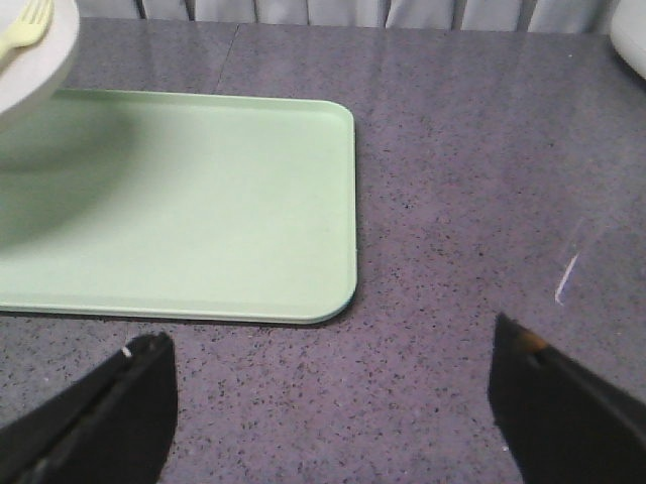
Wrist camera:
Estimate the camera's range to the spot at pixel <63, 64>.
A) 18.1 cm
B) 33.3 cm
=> B)
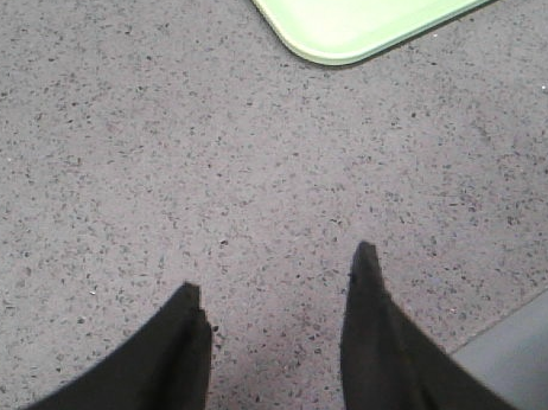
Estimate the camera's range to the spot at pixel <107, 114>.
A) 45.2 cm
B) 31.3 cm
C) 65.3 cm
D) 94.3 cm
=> B)
